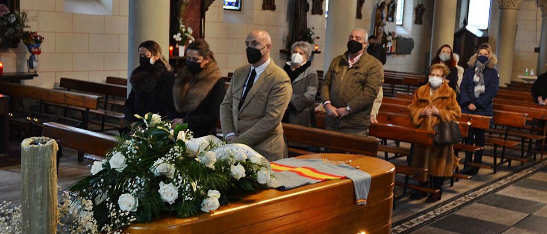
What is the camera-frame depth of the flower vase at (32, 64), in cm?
953.1
